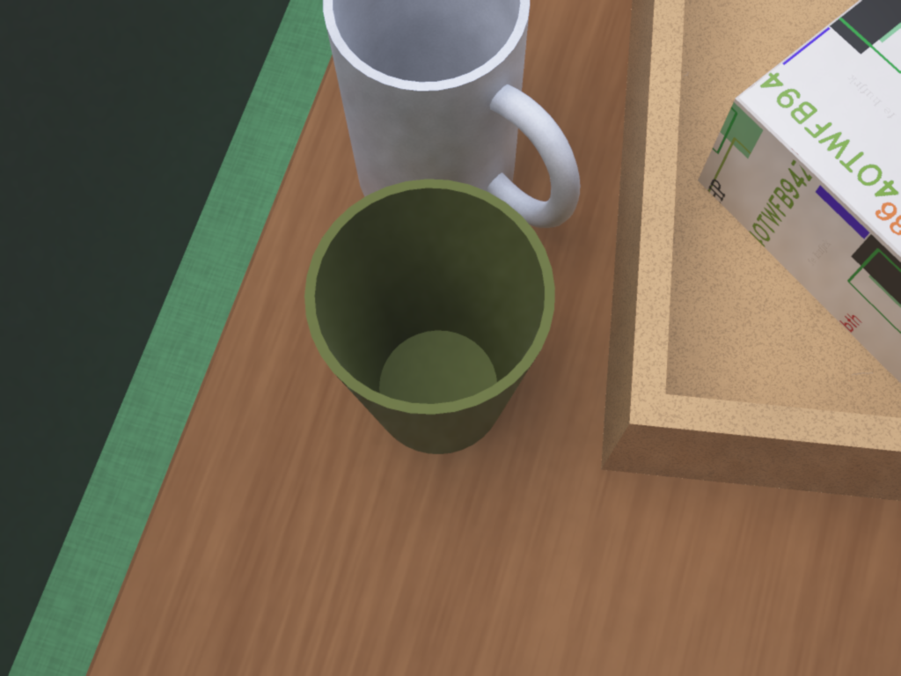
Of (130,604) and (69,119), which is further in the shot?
(69,119)

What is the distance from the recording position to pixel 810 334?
0.42 metres

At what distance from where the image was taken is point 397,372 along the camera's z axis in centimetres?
41.7

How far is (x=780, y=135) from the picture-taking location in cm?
37.4

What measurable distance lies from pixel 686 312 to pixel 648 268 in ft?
0.25

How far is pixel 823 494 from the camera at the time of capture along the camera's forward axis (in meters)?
0.40

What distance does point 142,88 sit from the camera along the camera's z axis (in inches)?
39.00

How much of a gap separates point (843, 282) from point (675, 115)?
0.307 feet

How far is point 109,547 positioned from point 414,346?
0.80 metres

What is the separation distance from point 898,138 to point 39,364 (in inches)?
30.71

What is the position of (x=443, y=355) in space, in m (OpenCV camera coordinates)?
(-0.003, 0.007, 0.419)

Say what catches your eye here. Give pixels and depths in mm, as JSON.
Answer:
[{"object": "cup", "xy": [430, 308], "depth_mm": 403}]

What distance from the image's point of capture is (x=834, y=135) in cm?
37.3

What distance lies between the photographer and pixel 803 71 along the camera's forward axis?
15.01 inches

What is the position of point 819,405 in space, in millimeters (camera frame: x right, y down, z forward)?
(142, 26, 412)

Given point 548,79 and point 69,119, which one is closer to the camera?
point 548,79

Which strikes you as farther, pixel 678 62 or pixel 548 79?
pixel 548 79

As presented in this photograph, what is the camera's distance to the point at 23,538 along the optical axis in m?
1.01
